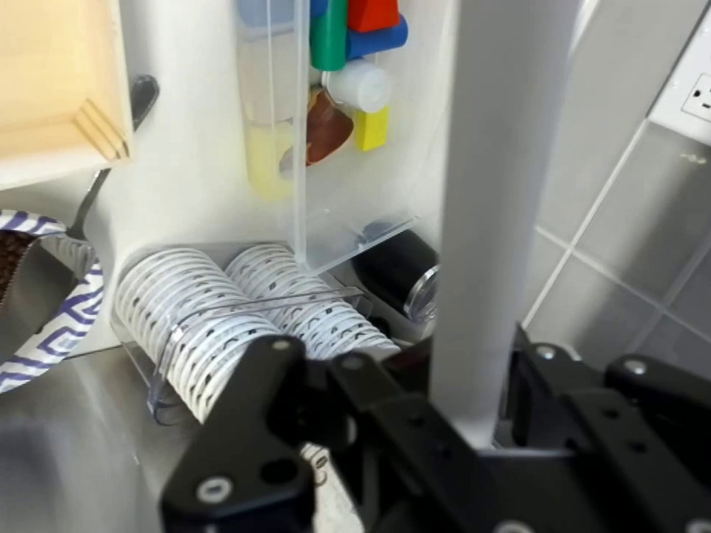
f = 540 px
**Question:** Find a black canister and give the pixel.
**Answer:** column 396, row 270

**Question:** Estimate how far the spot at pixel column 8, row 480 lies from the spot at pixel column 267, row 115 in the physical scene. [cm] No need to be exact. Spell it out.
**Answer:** thirty-three centimetres

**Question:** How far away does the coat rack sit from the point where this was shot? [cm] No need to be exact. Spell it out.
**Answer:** coat rack not visible

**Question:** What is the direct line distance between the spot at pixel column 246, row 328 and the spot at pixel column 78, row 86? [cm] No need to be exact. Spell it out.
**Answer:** twenty centimetres

